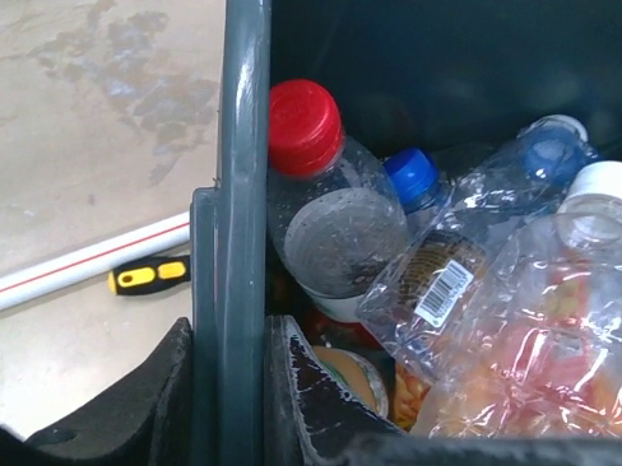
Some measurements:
1. How far is the white cap at [613, 185] from where the picture was taken?
9.5 inches.
2. From the camera's point of view, which is nearer: pixel [301, 0] or pixel [558, 241]?
Pixel [301, 0].
3. distance camera pixel [477, 363]
8.6 inches.
4. Pick the nearer of the red-capped bottle at [321, 196] and pixel [334, 340].
The red-capped bottle at [321, 196].
5. Measure the red-capped bottle at [321, 196] to the white cap at [613, 185], straight line.
5.0 inches.
6. How far off is pixel [451, 366] from whoever took this picture?
8.9 inches.
7. Compute the depth of pixel [416, 231] in camera coordinates.
10.2 inches.
8. Give me the depth of pixel [418, 29].
9.0 inches.
